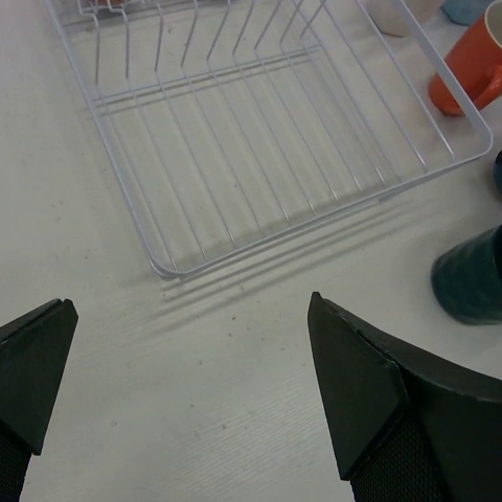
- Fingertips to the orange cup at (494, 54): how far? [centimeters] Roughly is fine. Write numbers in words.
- forty-five centimetres
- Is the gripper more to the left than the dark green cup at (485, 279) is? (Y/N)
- Y
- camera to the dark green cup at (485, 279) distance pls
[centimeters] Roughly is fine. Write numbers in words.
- thirty-five centimetres
